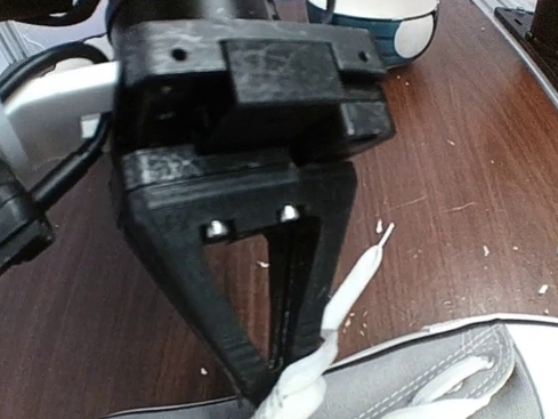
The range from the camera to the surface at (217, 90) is 8 centimeters.
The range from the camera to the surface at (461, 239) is 21 centimeters.
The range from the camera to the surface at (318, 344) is 11 centimeters.
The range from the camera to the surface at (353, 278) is 19 centimeters.
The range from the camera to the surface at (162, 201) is 9 centimeters.
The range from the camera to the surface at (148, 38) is 6 centimeters.
